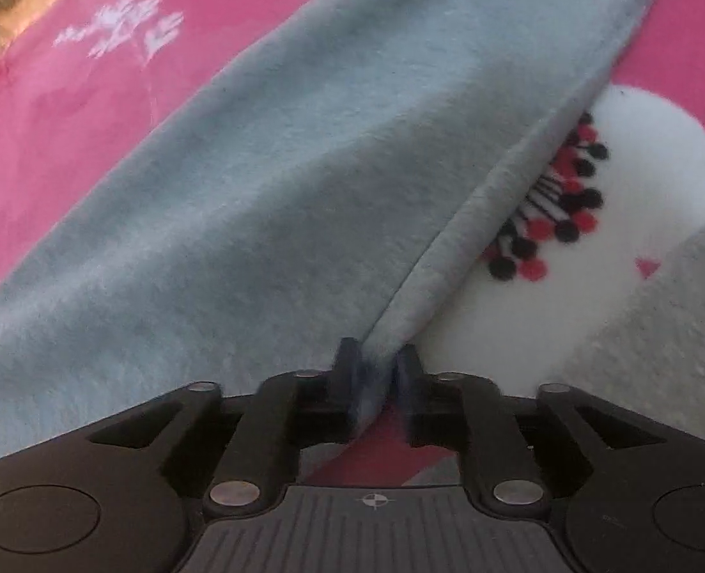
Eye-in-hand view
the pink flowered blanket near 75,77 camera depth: 29.8 centimetres
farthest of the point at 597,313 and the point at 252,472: the point at 597,313
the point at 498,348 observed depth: 15.9 centimetres
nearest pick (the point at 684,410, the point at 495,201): the point at 684,410
